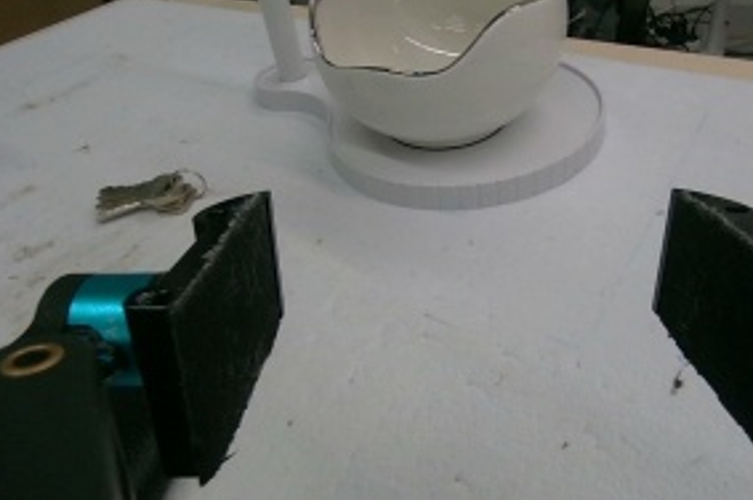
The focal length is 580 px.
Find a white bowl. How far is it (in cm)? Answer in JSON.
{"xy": [440, 14], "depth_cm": 34.5}
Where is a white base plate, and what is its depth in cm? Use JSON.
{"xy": [498, 171], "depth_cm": 30.0}
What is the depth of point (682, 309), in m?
0.105
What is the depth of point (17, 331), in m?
0.271
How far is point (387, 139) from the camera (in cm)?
33.6
